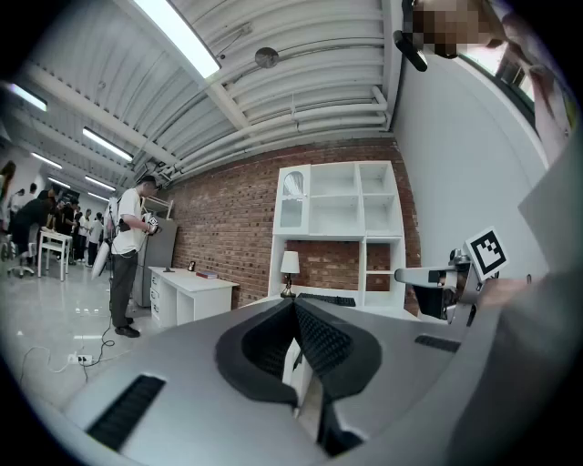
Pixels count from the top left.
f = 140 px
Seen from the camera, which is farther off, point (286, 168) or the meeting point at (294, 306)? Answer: Point (286, 168) is further.
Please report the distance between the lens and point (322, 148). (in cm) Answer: Point (322, 148) sits about 152.6 cm away.
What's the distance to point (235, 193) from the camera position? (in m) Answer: The camera is 1.794 m from point (235, 193).
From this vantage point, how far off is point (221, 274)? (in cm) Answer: Its depth is about 158.0 cm.
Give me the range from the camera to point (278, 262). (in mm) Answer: Looks like 1190 mm.
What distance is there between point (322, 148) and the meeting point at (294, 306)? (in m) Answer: Somewhere around 1.839 m.
